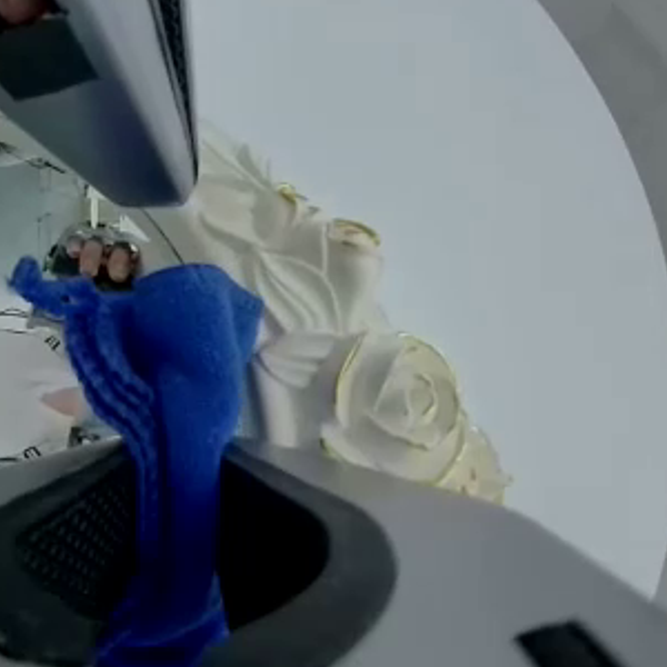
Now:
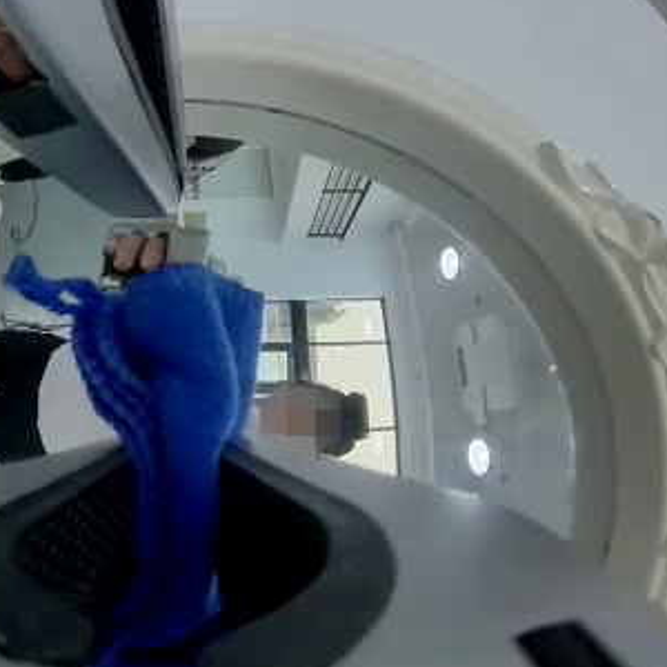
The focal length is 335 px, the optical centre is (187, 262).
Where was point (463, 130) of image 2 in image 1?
hidden
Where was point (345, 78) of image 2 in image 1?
hidden
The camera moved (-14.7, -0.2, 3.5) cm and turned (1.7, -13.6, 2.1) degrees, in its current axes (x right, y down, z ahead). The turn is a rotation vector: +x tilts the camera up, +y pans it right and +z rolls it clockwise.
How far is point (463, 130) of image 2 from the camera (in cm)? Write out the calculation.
In image 1: hidden, so can't triangulate
Depth ≈ 12.9 cm
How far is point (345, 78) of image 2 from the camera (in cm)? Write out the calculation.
In image 1: hidden, so can't triangulate
Depth ≈ 15.2 cm
